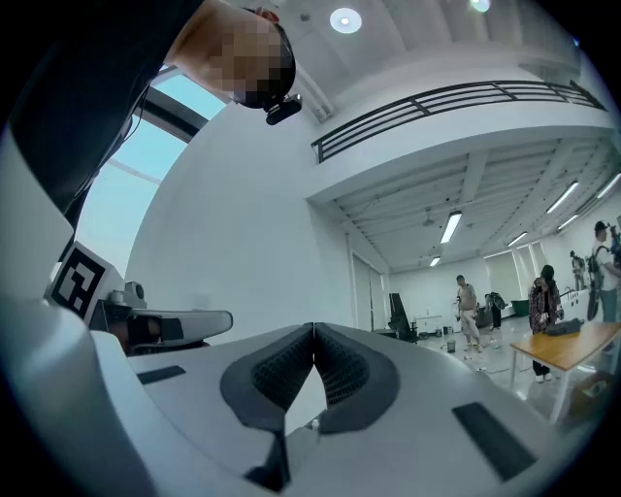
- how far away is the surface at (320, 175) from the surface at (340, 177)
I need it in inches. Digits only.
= 11.4
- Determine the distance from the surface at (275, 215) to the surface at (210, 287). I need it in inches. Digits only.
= 28.4
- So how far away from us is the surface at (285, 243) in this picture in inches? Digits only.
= 46.5
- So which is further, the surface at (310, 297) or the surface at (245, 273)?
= surface at (310, 297)
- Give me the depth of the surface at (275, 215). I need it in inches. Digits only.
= 44.8
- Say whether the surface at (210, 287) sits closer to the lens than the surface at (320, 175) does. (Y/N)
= Y.
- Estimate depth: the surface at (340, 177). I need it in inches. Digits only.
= 54.2
